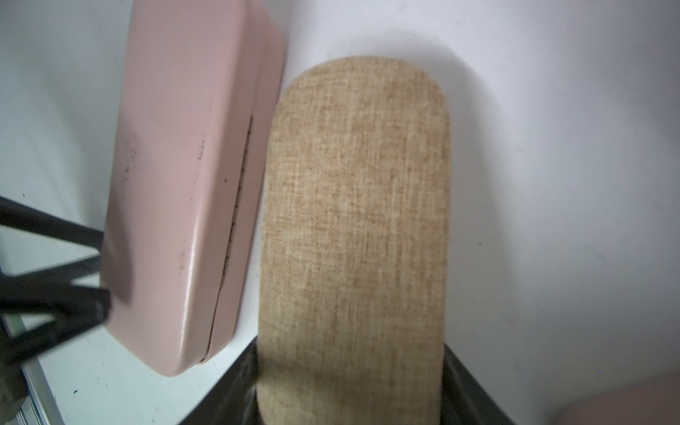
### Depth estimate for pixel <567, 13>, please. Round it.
0.07 m

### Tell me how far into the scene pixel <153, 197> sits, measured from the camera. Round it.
0.10 m

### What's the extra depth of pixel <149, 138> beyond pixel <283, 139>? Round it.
0.03 m

